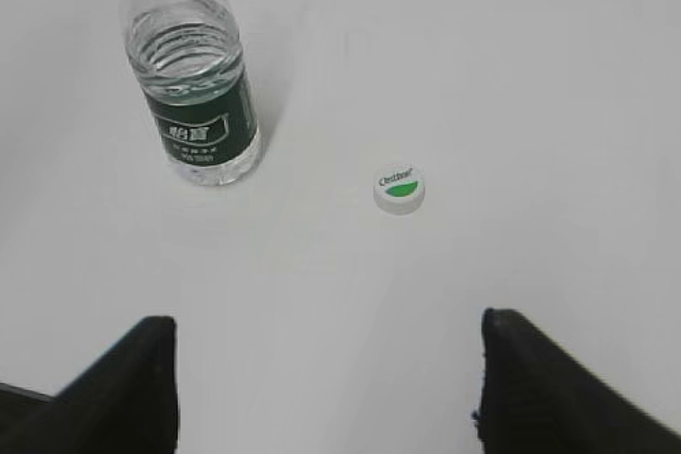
### What is the depth gap between the gripper fingertips and the cestbon bottle, along the approach direction only? I need it in centimeters. Reply in plain English.
It's 24.4 centimeters.

### Which horizontal and vertical shift centers the end effector on the cestbon bottle? I need it in centimeters. Reply in plain English.
6.8 centimeters left and 0.6 centimeters up.

